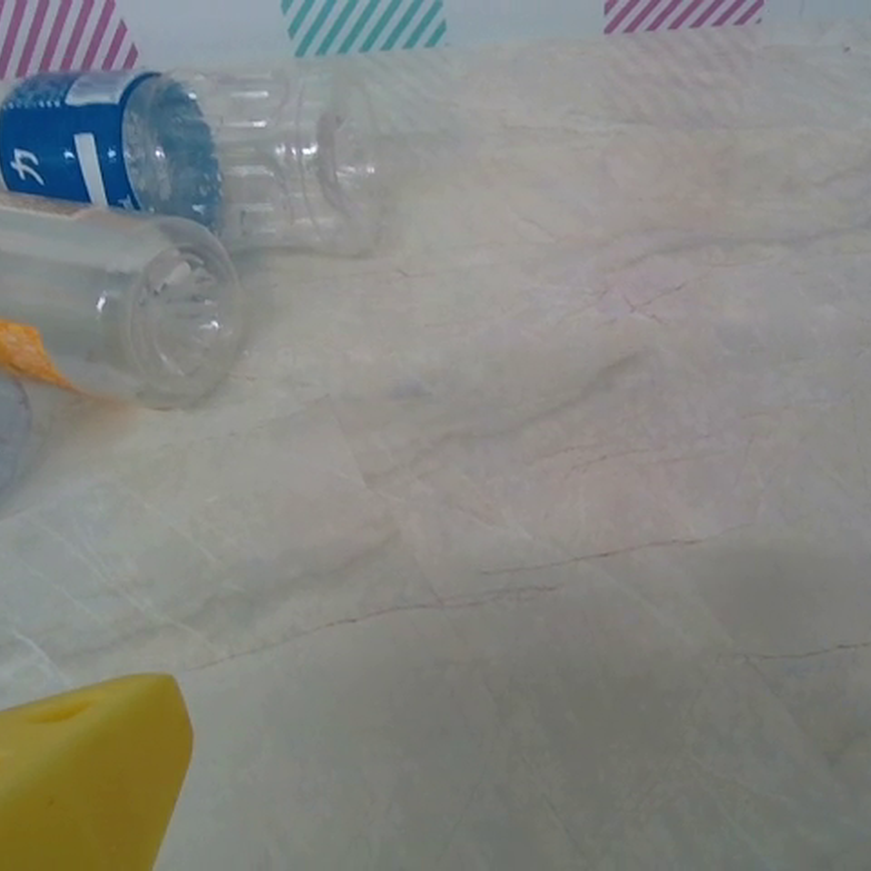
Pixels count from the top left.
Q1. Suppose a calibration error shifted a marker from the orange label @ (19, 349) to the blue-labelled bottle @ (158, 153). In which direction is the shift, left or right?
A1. right

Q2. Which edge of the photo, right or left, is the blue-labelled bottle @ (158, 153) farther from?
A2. right

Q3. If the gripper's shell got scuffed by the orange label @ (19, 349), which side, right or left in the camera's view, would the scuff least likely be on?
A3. right

